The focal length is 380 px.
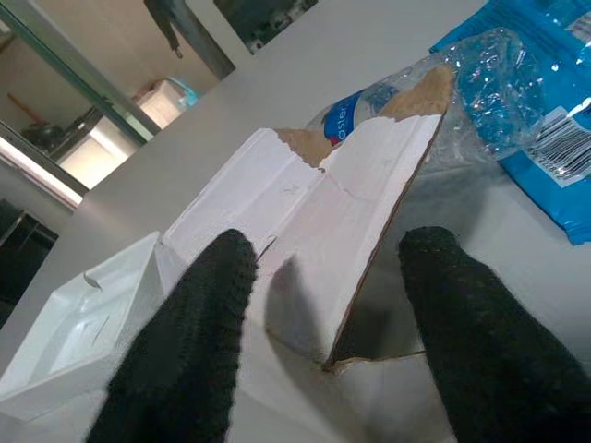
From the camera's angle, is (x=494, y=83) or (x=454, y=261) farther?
(x=494, y=83)

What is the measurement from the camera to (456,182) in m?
0.16

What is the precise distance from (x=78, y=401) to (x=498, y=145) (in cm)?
27.8

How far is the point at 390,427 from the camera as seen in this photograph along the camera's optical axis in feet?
0.33

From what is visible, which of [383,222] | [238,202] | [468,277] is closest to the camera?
[468,277]

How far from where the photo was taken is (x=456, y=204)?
6.17 inches

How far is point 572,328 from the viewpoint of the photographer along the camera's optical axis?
0.11 m

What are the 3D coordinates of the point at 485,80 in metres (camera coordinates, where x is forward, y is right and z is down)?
(0.147, 0.074, -0.056)

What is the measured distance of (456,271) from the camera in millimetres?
73

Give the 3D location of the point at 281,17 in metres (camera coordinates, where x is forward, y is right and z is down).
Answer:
(0.970, -0.043, -0.533)

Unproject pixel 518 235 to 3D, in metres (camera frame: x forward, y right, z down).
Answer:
(0.132, 0.078, 0.005)

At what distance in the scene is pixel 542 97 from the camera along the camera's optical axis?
0.472ft

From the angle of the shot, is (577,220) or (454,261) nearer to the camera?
(454,261)

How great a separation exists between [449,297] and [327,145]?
13.2 centimetres

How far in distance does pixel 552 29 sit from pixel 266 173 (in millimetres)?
150

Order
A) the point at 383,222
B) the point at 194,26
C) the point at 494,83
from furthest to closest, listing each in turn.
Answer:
the point at 194,26 > the point at 494,83 > the point at 383,222

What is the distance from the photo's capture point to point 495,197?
5.81 inches

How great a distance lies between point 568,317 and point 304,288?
0.253ft

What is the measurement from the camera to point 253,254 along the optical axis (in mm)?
99

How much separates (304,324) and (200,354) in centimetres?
4.4

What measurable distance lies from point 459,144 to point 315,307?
0.09 m

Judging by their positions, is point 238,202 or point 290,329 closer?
point 290,329

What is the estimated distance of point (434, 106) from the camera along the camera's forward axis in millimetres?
118
